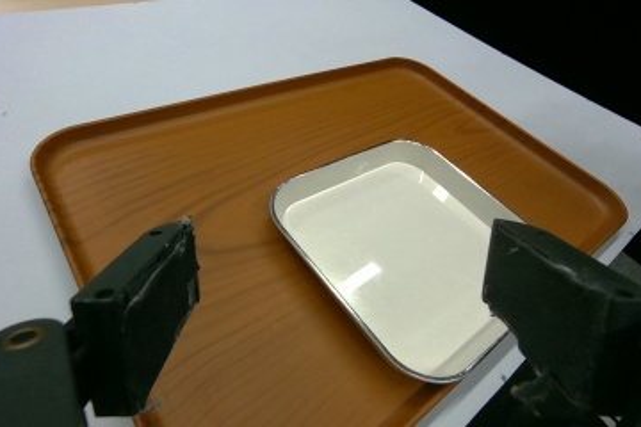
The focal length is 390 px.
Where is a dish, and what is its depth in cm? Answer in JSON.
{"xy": [389, 255], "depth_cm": 24.5}
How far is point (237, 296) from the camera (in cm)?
20.8
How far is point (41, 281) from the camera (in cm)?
19.5
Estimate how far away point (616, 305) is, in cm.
6.1
